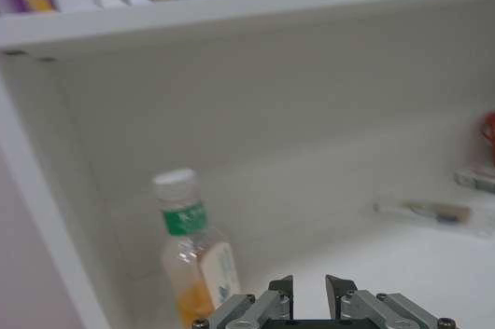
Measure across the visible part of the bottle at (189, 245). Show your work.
True size ≈ 6.2 cm
Edge pixels: (162, 255), (221, 235)
Apparent size = sqrt((221 - 162)^2 + (255 - 235)^2) = 62 px
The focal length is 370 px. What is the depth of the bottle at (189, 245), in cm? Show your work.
Distance from the camera = focal length * true size / apparent size = 370 * 6.2 / 62 = 37.0 cm
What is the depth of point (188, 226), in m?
0.35
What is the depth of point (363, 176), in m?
0.68
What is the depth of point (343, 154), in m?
0.65
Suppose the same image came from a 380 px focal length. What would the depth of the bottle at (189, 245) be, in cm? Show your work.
Distance from the camera = focal length * true size / apparent size = 380 * 6.2 / 62 = 38.0 cm
